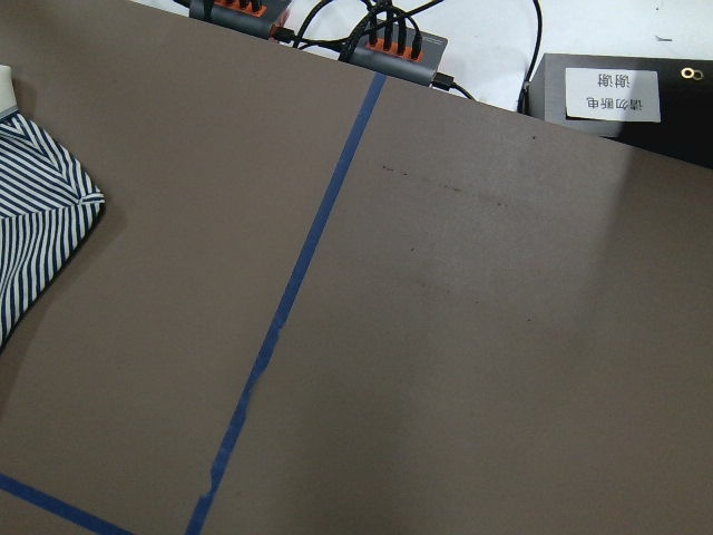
1. Relative to the camera, is the point at column 231, row 395 nearer than the black box at column 612, row 96? Answer yes or no.
yes
2. How much is the distance from the black box at column 612, row 96 to the point at column 19, row 360? Report lengths in centimeters. Just the number.
53.6
3. Give me the range from the camera to the point at column 189, row 430. Report lengths in centimeters. Just the number.
37.5
4. depth from camera for the point at column 402, row 115
Report lengths in centimeters. Just the number.
42.4
5. Estimate the camera's range to the point at column 593, row 378. Report lengths in centimeters. Just the number.
37.0
